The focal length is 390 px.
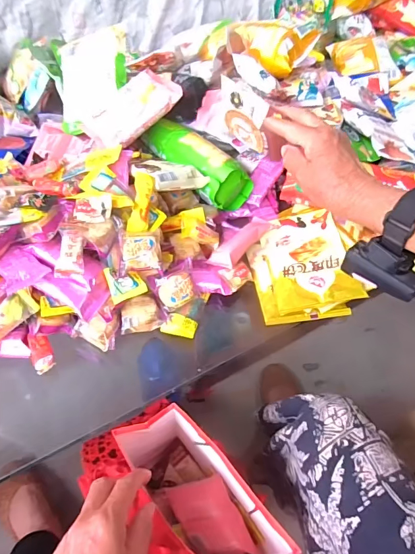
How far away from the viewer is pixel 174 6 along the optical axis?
0.89 meters

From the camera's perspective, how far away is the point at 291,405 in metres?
0.49

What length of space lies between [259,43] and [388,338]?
0.71 metres

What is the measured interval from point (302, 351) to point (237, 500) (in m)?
0.56

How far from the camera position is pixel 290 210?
22.59 inches

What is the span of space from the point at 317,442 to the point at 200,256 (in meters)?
0.25

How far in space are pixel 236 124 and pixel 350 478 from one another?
1.361ft

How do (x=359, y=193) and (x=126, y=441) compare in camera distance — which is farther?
(x=126, y=441)

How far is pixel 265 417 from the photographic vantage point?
55.2cm

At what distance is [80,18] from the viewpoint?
81.0cm

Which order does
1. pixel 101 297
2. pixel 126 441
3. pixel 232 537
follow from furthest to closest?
1. pixel 126 441
2. pixel 232 537
3. pixel 101 297

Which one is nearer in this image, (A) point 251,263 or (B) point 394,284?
(B) point 394,284

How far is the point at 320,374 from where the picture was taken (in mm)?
949

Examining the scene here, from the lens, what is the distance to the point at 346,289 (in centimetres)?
46.0

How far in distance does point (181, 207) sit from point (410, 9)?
0.79 metres

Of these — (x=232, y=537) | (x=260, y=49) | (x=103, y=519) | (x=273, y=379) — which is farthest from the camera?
(x=273, y=379)

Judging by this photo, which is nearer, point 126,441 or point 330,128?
point 330,128

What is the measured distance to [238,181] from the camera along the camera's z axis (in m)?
0.52

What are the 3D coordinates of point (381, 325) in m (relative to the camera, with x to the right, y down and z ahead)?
(0.428, 0.119, 0.949)

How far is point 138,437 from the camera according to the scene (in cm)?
56.2

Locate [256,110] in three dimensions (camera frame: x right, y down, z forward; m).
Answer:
(0.057, -0.192, 0.444)

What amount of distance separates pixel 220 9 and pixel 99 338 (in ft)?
2.95

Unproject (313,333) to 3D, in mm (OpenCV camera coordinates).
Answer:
(274, 146, 1001)
